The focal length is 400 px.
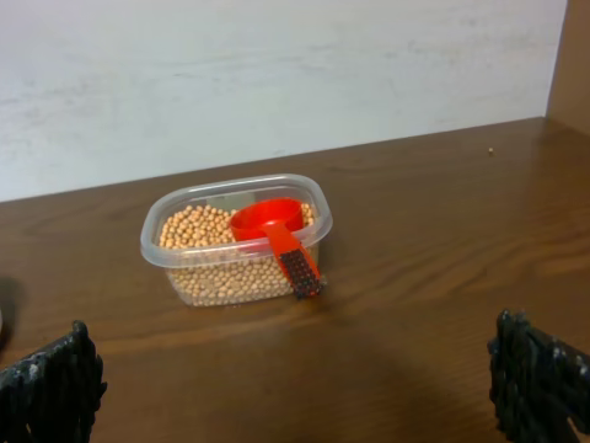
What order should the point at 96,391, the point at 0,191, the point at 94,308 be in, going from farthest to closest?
the point at 0,191, the point at 94,308, the point at 96,391

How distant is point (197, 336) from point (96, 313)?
0.108 m

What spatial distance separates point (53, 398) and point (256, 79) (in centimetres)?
52.7

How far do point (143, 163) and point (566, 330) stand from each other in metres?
0.536

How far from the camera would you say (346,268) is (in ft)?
1.240

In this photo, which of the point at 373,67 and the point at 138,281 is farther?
the point at 373,67

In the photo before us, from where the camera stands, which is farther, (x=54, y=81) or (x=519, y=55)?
(x=519, y=55)

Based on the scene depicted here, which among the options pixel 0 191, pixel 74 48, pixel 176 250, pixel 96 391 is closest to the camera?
pixel 96 391

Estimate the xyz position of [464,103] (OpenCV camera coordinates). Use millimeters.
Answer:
(266, -185, 629)

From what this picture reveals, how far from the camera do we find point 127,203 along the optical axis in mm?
536

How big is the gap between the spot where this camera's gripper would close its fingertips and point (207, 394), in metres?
0.210

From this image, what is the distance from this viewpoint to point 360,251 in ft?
1.306

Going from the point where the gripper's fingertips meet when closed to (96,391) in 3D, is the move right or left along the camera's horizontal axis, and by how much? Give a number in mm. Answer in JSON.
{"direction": "left", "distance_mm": 46}

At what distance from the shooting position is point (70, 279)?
1.321 ft

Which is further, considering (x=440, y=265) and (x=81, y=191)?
(x=81, y=191)

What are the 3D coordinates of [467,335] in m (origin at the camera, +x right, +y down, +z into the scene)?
(0.129, 0.085, 0.300)

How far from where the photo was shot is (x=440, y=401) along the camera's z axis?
0.842 ft

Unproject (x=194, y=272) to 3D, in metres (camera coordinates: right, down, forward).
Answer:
(-0.079, 0.040, 0.315)

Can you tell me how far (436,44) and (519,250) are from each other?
345 millimetres

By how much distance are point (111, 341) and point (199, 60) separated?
373 mm

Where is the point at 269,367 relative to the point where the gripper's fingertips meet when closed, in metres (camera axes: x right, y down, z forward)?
(-0.016, 0.072, 0.196)

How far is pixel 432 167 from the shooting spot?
540 millimetres

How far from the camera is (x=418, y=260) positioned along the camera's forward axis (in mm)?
379

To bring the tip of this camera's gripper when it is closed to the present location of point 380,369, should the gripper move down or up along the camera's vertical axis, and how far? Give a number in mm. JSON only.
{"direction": "down", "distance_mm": 70}

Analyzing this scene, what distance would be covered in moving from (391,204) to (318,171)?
0.433 ft

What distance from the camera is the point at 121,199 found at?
0.545m

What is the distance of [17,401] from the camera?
0.070 metres
